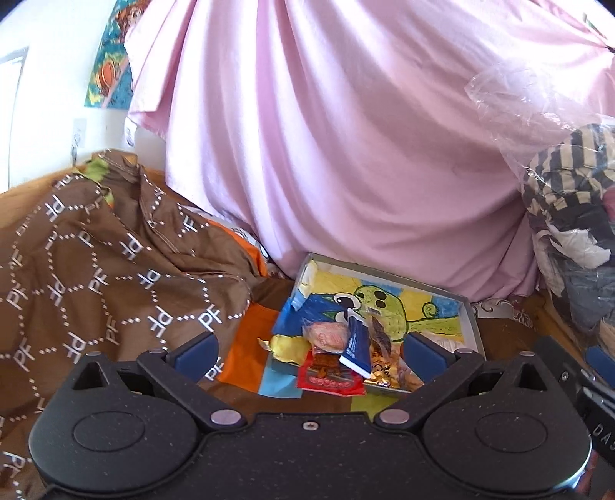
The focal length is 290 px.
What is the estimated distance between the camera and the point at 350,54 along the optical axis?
40.6 cm

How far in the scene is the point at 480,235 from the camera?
1.753 feet

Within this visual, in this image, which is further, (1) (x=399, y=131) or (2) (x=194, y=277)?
(1) (x=399, y=131)

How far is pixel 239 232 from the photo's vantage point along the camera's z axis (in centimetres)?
49.2

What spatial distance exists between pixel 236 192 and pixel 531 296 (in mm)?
701

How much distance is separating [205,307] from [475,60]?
639mm

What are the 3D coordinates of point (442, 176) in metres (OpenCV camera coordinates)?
(0.261, -0.177, 0.510)

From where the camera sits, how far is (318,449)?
4.8cm

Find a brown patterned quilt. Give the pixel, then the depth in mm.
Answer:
(96,269), 303 mm

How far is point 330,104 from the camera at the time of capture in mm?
451

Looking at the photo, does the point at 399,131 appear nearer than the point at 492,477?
No

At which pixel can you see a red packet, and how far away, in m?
[330, 375], 0.347 m

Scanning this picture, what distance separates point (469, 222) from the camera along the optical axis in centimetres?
50.5

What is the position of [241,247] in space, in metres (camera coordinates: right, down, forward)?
(-0.111, -0.028, 0.451)

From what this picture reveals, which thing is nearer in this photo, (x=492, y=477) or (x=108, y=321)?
(x=492, y=477)

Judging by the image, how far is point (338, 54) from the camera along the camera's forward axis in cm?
41.1

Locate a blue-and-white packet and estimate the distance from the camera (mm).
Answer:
(355, 348), 362 mm

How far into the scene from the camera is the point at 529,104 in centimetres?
31.7

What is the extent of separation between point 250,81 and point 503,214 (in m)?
0.577

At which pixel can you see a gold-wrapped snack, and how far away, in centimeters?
(382, 371), 37.1 centimeters

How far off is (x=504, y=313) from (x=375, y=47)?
575 millimetres

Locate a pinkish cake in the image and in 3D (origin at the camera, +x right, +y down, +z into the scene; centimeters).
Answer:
[327,334], at (2.3, 9.6, 39.2)

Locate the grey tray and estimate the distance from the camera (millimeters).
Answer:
(471, 319), 501 millimeters
